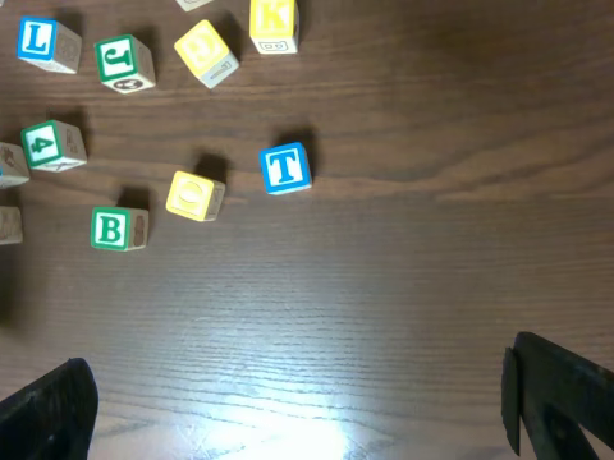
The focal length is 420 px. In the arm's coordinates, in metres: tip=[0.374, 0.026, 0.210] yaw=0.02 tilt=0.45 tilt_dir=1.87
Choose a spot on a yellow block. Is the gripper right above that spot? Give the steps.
Yellow block: at (202, 49)
Where the gripper would land: (327, 277)
Error right in the picture ≈ -0.086 m
Error up in the picture ≈ 0.161 m
Picture right, in the arm's axes = (cos(yaw), sin(yaw)) = (cos(0.02), sin(0.02)) = (1.000, 0.020)
Picture up, in the arm's axes = (-sin(yaw), cos(yaw)) = (-0.020, 1.000)
Move = error right × picture right + error up × picture up = -0.086 × (1.000, 0.020) + 0.161 × (-0.020, 1.000) = (-0.089, 0.159) m
Goal = tip + move = (0.374, 0.026) + (-0.089, 0.159) = (0.285, 0.185) m
Length of the move = √((-0.089)² + 0.159²) = 0.182 m
Lined up (within 0.02 m)? 0.182 ≥ 0.02, so no
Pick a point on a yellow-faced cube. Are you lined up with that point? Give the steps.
Yellow-faced cube: at (196, 192)
Where the gripper would land: (327, 277)
Error right in the picture ≈ -0.091 m
Error up in the picture ≈ 0.062 m
Picture right, in the arm's axes = (cos(yaw), sin(yaw)) = (cos(0.02), sin(0.02)) = (1.000, 0.020)
Picture up, in the arm's axes = (-sin(yaw), cos(yaw)) = (-0.020, 1.000)
Move = error right × picture right + error up × picture up = -0.091 × (1.000, 0.020) + 0.062 × (-0.020, 1.000) = (-0.092, 0.060) m
Goal = tip + move = (0.374, 0.026) + (-0.092, 0.060) = (0.282, 0.086) m
Length of the move = √((-0.092)² + 0.060²) = 0.110 m
Lined up (within 0.02 m)? 0.110 ≥ 0.02, so no
